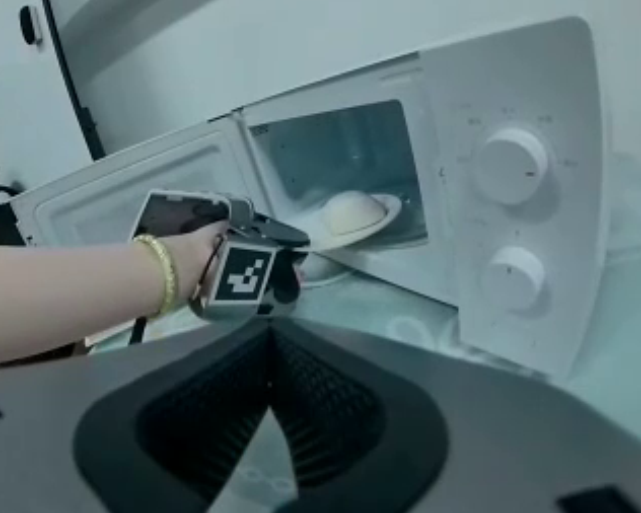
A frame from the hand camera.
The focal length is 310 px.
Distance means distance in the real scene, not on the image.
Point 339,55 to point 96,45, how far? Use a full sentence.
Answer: Measured in 3D, the distance from point 339,55 to point 96,45 is 0.923 m.
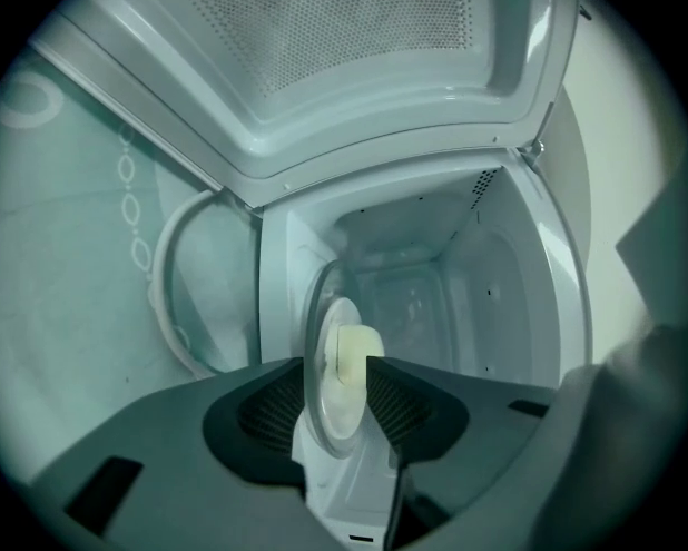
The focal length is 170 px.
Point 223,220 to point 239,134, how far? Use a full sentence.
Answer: Measured in 3D, the distance from point 223,220 to point 239,134 is 0.067 m.
